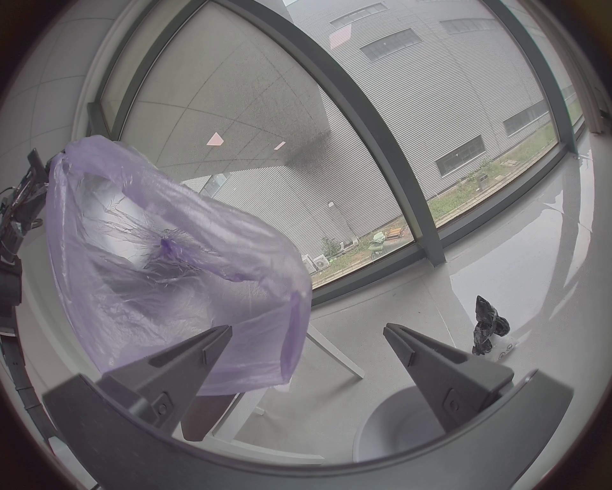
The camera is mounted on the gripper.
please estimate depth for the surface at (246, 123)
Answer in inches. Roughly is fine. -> 24 inches
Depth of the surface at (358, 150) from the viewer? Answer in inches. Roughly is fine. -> 24 inches
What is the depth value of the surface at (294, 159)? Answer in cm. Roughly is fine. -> 67 centimetres
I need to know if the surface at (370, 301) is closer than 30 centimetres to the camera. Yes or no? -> no
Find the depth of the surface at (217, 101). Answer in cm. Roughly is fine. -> 54 centimetres
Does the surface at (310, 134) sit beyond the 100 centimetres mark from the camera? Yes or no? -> no
